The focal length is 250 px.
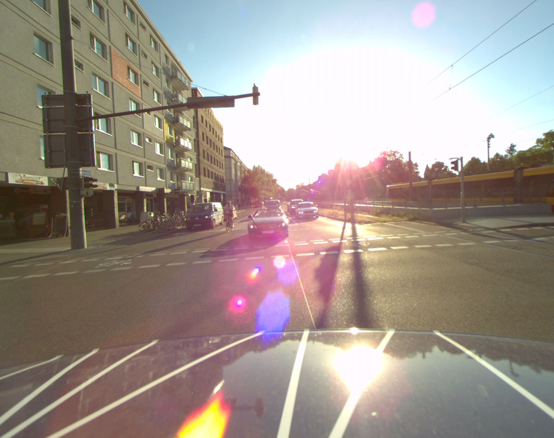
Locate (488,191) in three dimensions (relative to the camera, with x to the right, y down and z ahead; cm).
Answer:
(1322, -171, 1414)

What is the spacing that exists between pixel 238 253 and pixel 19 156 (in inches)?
517

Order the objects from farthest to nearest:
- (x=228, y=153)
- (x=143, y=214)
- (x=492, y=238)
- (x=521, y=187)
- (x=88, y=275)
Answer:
(x=228, y=153)
(x=143, y=214)
(x=521, y=187)
(x=492, y=238)
(x=88, y=275)

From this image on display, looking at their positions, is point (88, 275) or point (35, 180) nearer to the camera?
point (88, 275)

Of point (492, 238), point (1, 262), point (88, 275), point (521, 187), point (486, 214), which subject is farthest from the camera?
point (521, 187)

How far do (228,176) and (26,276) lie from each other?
68842 millimetres

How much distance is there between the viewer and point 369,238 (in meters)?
10.0

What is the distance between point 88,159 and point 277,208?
63.5 ft

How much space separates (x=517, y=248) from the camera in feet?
22.0

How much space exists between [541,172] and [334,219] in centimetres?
1476

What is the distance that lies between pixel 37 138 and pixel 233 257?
46.4ft

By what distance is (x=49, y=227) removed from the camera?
56.0 feet

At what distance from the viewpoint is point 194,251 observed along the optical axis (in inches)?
397

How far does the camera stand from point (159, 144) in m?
29.0

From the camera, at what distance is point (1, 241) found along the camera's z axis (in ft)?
53.8

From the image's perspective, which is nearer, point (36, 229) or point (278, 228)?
point (278, 228)

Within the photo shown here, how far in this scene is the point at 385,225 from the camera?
46.3ft

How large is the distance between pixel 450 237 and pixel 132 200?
95.2 feet

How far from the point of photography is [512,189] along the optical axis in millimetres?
14102

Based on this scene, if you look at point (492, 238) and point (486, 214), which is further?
point (486, 214)

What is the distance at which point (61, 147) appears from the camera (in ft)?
40.8

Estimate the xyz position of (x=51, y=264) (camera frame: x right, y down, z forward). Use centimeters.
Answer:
(-777, 155, 1003)

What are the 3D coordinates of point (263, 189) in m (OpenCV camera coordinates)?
(-3.29, -8.72, 74.04)
